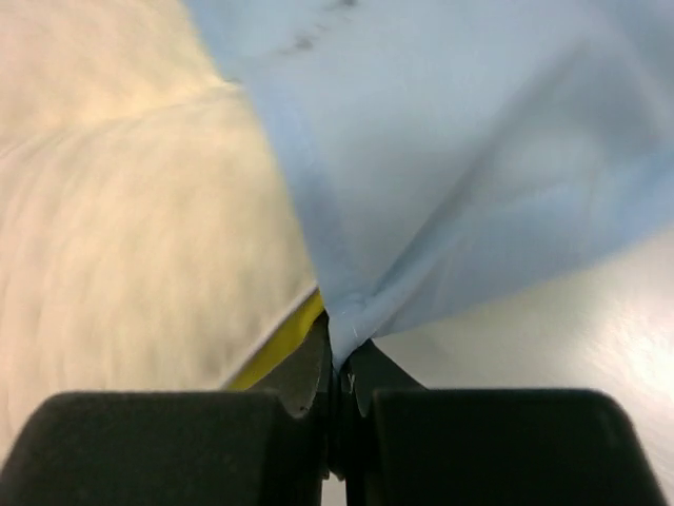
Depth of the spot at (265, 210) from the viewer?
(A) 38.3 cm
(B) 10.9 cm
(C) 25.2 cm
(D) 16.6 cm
(C)
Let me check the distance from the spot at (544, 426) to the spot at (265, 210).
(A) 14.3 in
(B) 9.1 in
(B)
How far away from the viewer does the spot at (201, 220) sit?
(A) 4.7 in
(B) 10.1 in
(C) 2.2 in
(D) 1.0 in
(B)
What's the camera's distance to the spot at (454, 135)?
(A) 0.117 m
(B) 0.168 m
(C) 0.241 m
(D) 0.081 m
(C)
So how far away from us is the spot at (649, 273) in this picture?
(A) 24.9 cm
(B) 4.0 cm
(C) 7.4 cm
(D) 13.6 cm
(A)
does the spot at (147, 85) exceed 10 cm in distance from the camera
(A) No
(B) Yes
(B)
